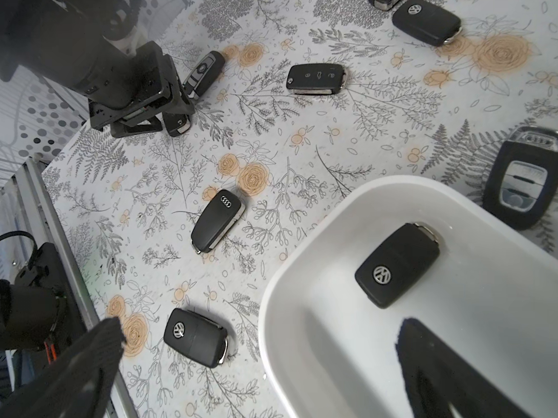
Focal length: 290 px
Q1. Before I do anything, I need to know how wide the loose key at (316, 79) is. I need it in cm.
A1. 3.5 cm

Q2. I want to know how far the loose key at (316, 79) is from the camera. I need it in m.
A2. 0.322 m

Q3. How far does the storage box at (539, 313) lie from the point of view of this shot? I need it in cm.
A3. 18.6 cm

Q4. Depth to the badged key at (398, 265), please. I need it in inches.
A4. 8.6 in

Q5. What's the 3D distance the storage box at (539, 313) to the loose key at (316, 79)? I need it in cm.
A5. 25.7 cm

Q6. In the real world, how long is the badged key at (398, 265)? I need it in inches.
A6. 2.6 in

